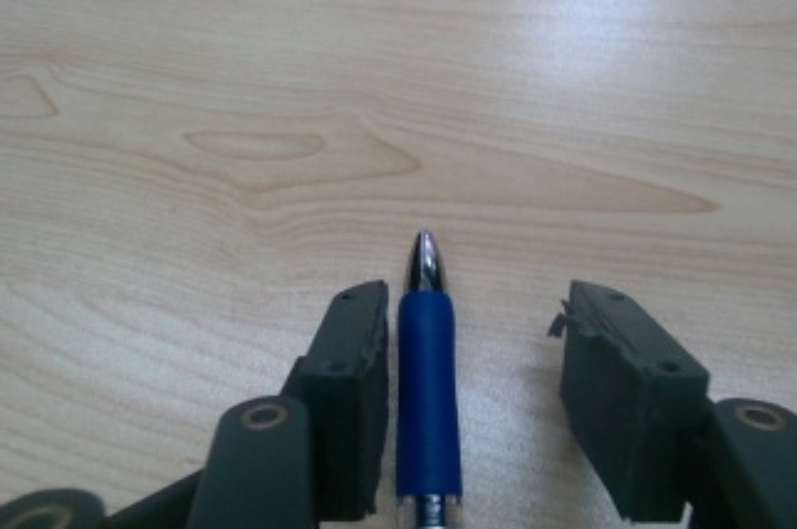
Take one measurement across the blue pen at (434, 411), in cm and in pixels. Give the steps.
Physical size ≈ 1.1 cm
Endpoints: (399, 411), (456, 411)
Apparent size = 456 - 399 = 57 px
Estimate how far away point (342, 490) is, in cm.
7.2
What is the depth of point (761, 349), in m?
0.114
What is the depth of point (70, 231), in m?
0.127
